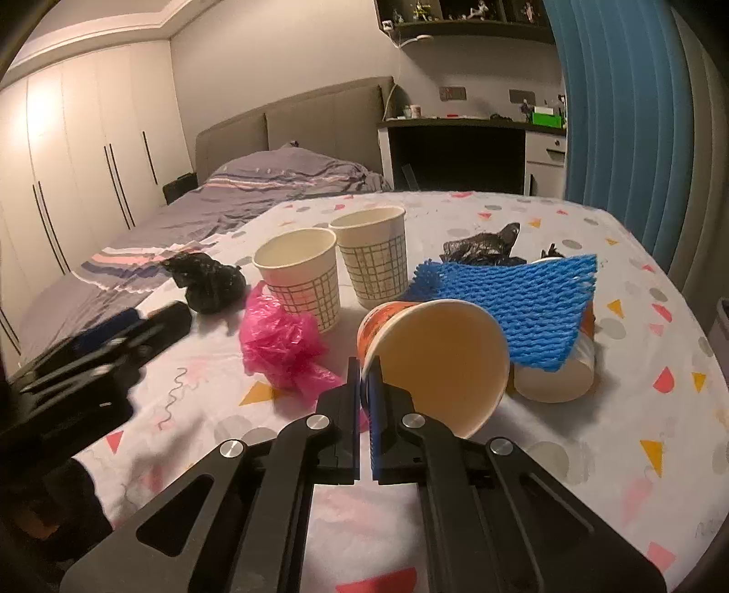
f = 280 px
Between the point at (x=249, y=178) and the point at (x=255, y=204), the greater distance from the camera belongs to the point at (x=249, y=178).
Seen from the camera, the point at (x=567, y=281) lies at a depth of 0.13 m.
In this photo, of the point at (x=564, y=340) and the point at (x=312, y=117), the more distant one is the point at (x=312, y=117).
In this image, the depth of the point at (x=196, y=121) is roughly 1.99 m.
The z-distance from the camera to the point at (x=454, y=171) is 1.42 m.
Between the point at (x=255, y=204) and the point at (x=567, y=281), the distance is 1.27 m.
